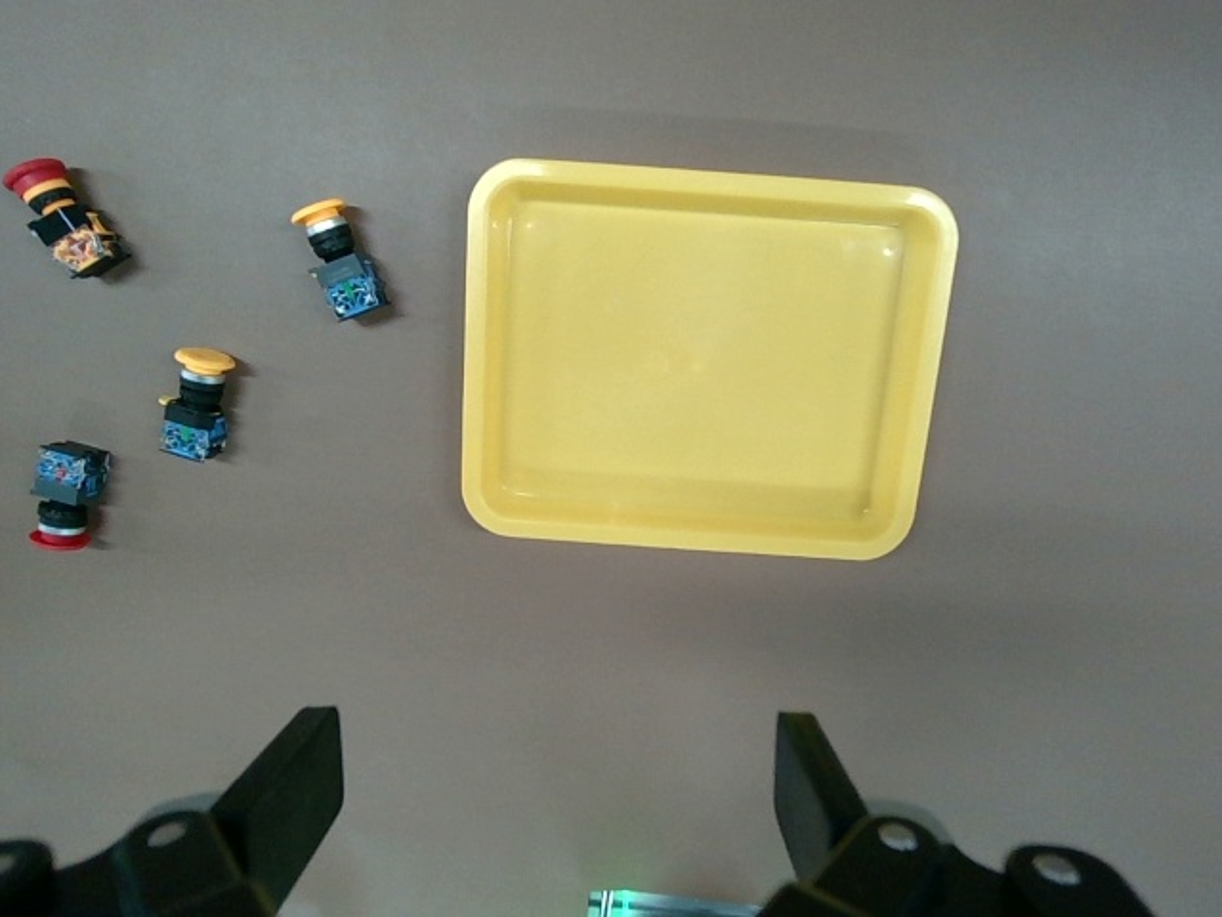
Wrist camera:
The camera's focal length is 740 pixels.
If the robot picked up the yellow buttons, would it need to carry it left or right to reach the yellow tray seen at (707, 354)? right
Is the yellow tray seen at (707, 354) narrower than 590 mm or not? yes
